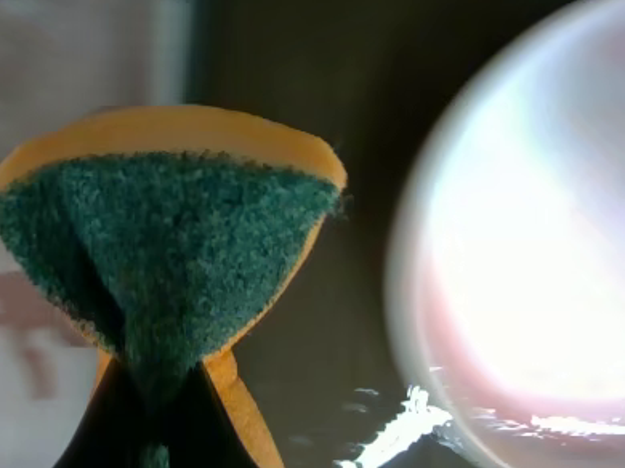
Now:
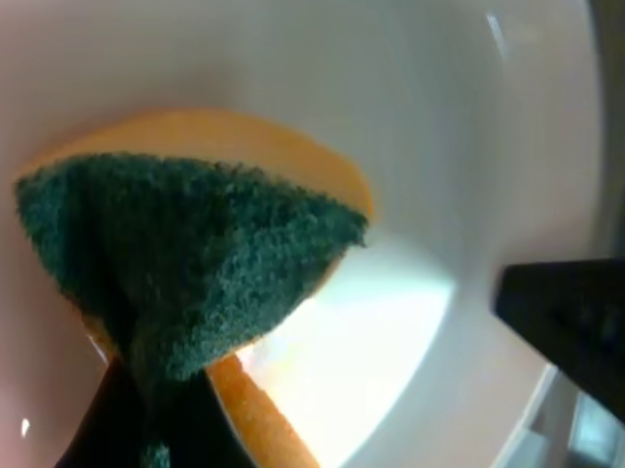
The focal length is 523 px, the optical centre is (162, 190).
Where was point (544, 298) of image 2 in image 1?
out of view
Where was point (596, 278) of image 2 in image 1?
out of view
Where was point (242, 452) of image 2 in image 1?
on the gripper
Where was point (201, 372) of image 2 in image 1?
on the gripper
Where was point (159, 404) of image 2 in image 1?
on the gripper
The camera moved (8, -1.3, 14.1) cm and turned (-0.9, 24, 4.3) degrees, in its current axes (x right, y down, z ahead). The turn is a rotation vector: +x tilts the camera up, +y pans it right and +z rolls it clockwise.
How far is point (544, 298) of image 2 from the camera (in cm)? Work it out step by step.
Same point in image 1: out of view, so can't triangulate
Estimated depth ~ 13.8 cm
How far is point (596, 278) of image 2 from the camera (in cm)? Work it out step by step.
Same point in image 1: out of view, so can't triangulate
Estimated depth ~ 12.9 cm
